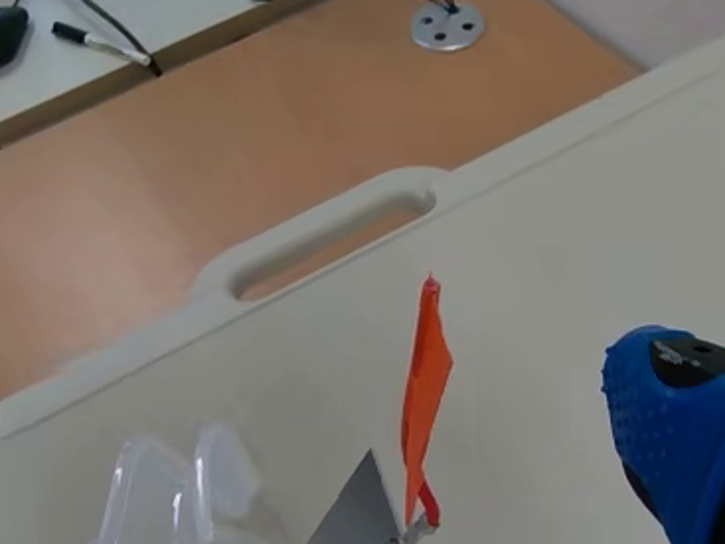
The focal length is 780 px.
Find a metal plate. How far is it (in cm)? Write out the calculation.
Position in the image: (439, 30)
Edge pixels: (411, 27), (484, 27)
Apparent size = 484 − 411 = 73 px
Physical size ≈ 7.2 cm
Depth = focal length × physical size ÷ apparent size = 780 × 7.2 ÷ 73 = 76.9 cm
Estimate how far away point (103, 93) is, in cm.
78.0
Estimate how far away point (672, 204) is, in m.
0.330
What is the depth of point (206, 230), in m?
0.664
